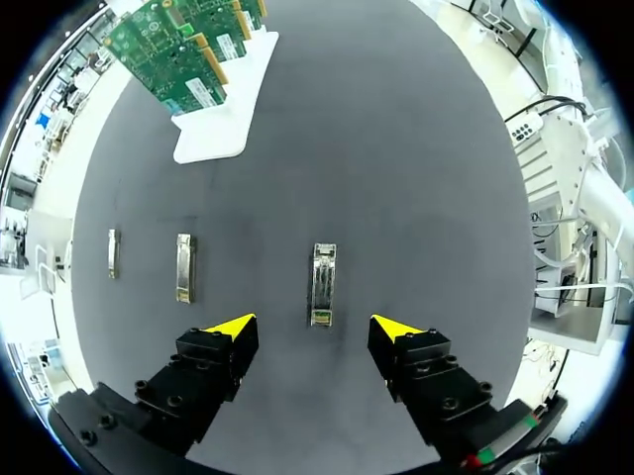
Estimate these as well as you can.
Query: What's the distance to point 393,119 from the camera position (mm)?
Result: 158 mm.
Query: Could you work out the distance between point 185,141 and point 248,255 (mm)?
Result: 141 mm.
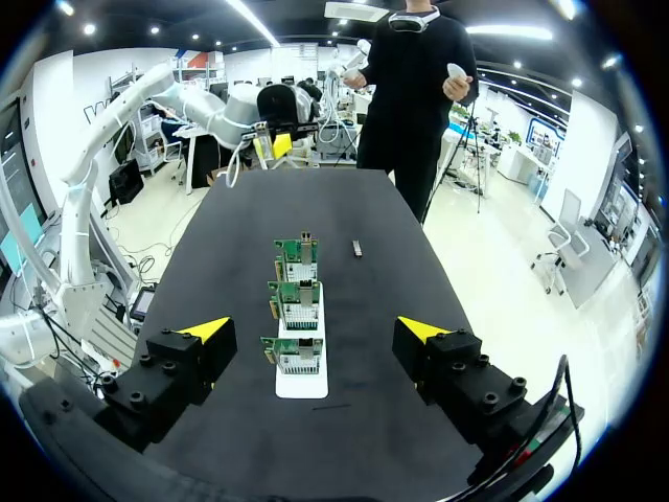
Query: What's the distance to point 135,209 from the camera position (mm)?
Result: 2012 mm.
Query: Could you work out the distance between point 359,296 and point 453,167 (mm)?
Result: 3283 mm.
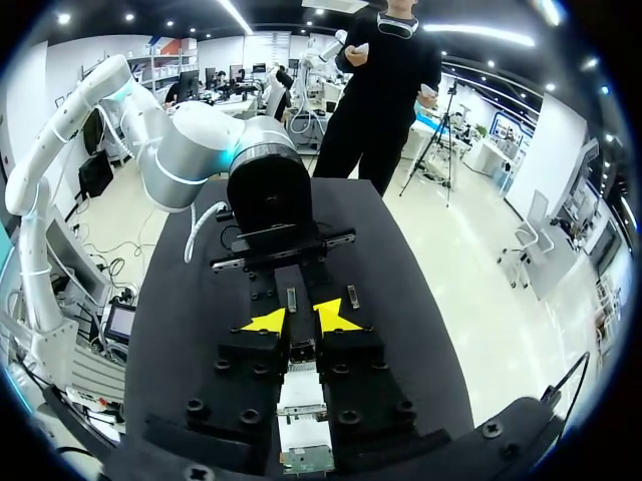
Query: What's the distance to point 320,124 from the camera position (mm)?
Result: 2198 mm.
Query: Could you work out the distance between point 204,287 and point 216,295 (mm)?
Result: 35 mm.
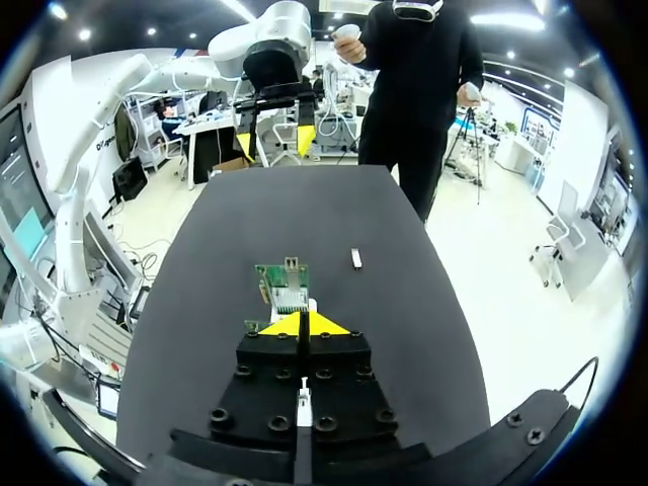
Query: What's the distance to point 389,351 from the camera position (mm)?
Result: 297 mm.
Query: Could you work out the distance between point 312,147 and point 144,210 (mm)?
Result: 2256 mm.
